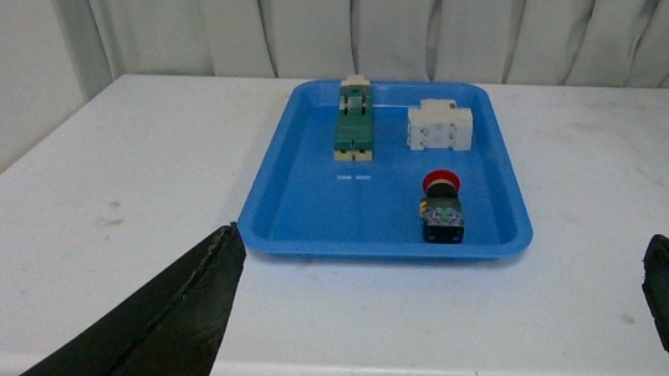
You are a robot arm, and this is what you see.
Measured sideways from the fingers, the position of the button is 3.9cm to the right.
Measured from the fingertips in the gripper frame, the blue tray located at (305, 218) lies 9.4cm to the left, 25.9cm down and 30.6cm forward.
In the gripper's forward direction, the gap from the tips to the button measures 28.6cm.
